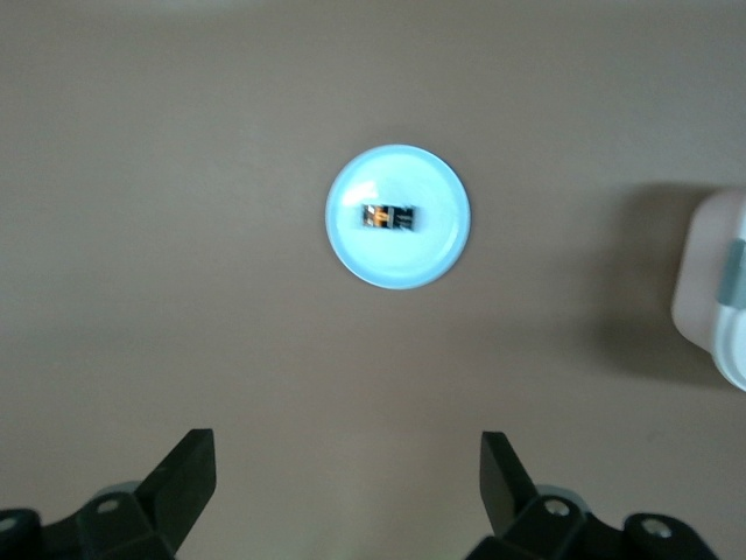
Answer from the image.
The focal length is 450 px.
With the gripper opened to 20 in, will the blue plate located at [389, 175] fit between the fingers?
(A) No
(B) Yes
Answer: B
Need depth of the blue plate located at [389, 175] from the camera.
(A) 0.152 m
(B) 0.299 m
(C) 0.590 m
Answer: C
